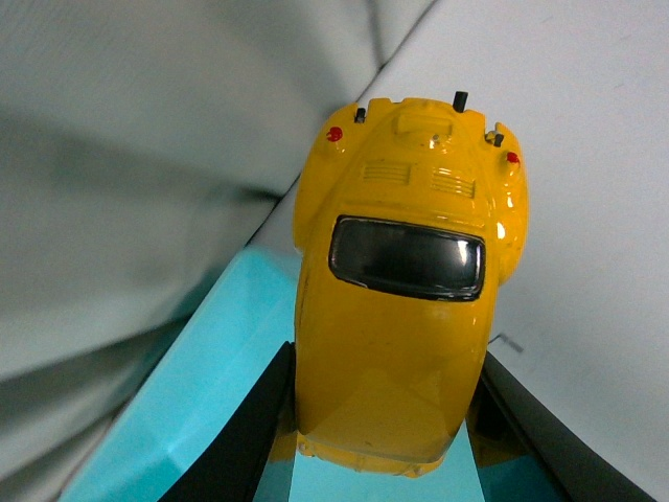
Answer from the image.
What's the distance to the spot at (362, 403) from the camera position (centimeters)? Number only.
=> 7.8
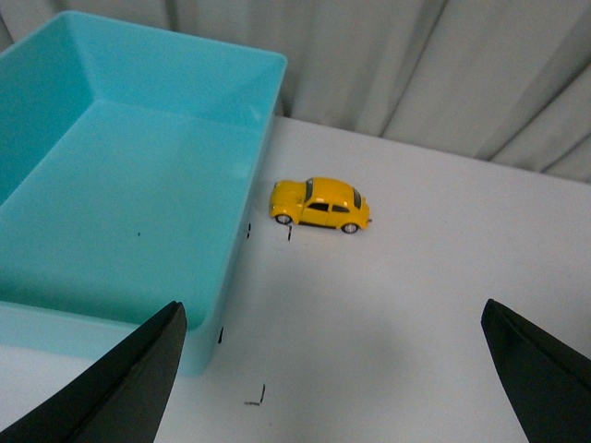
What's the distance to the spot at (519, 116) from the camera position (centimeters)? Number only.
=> 44.9
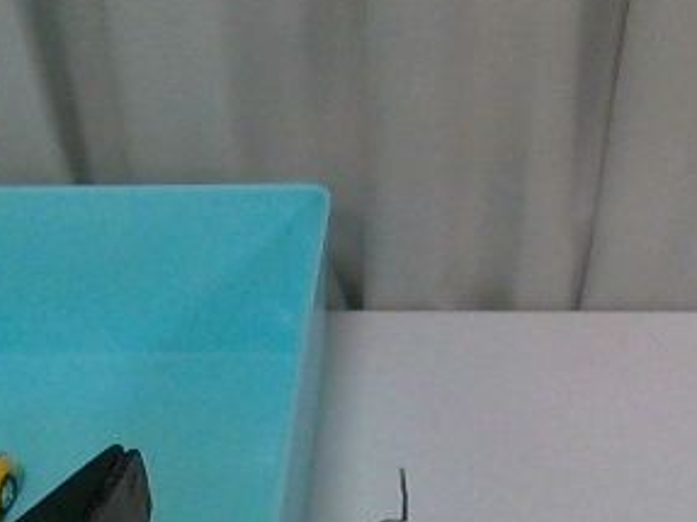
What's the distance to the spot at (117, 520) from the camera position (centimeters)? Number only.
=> 9.5
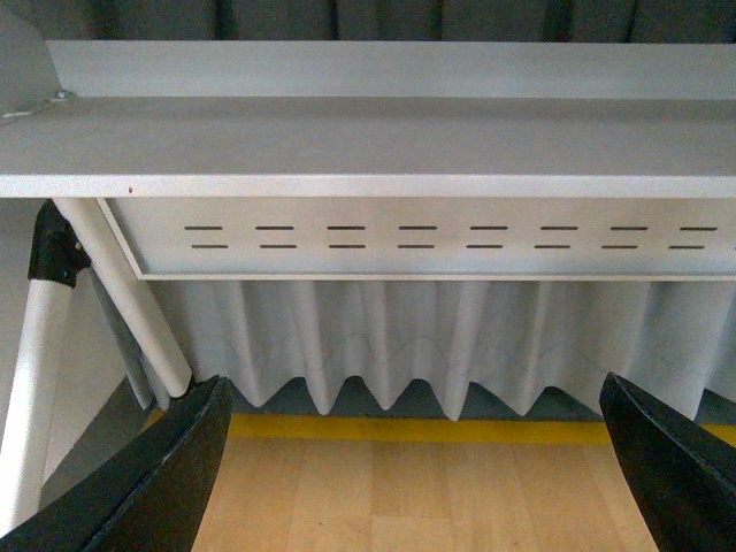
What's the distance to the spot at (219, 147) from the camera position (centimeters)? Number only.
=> 41.6
